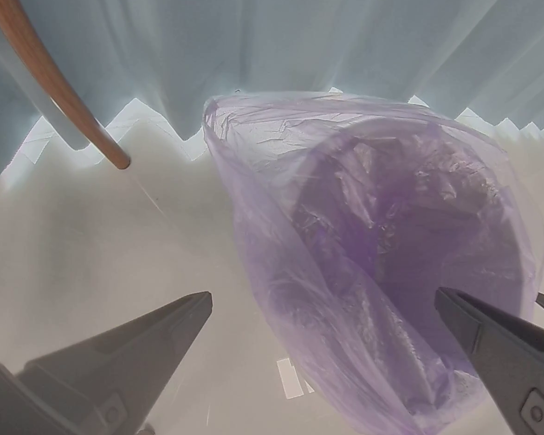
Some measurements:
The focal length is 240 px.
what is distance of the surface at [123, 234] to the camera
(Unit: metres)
0.381 m

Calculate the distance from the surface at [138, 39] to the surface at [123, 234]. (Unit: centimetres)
29.2 cm

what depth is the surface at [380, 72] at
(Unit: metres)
0.351 m

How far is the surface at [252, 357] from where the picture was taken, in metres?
0.352 m

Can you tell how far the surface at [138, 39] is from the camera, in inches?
9.6 in

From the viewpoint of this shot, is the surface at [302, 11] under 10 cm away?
No

